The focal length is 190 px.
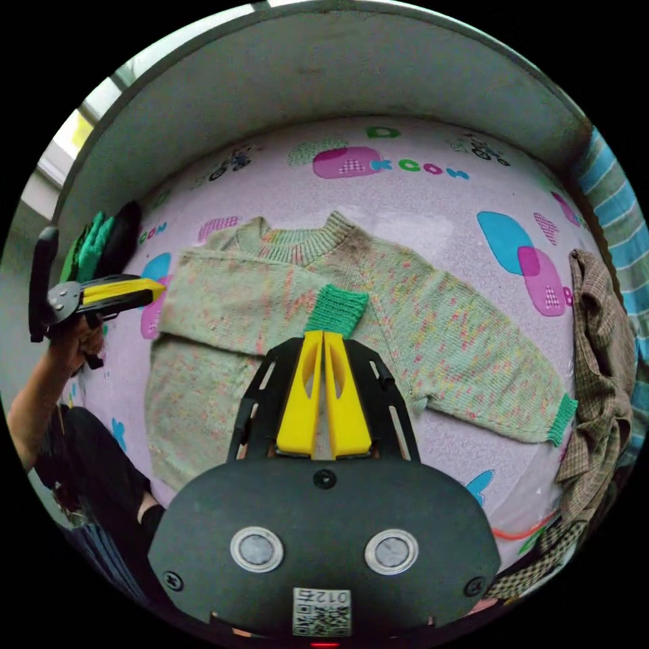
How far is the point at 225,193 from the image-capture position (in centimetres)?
29.1

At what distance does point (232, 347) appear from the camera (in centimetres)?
20.4

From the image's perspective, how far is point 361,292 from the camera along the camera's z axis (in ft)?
0.648

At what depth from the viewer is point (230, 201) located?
280 mm

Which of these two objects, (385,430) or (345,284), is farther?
(345,284)

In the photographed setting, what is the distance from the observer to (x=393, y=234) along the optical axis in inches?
8.30

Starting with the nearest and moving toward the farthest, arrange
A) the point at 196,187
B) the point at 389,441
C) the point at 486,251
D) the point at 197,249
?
the point at 389,441 < the point at 486,251 < the point at 197,249 < the point at 196,187

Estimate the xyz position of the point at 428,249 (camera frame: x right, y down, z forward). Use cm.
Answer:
(12.8, -9.9, 20.0)

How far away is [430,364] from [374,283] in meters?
0.105

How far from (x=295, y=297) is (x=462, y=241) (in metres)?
0.231

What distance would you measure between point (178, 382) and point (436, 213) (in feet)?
1.407

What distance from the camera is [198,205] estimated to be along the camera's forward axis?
0.302 metres

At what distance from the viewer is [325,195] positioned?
24.2cm

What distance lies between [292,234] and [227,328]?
0.148 metres

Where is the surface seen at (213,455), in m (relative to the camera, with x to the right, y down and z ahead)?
(-0.138, 0.155, 0.183)

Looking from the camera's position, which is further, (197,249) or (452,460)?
(197,249)

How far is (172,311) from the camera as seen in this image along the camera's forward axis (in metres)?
0.233

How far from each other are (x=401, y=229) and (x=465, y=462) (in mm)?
291

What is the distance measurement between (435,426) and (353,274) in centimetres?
18.7

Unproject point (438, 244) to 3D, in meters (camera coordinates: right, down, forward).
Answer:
(0.144, -0.109, 0.199)

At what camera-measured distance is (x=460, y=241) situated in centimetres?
19.5

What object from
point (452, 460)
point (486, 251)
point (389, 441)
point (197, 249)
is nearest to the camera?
point (389, 441)

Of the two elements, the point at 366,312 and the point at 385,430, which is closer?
the point at 385,430
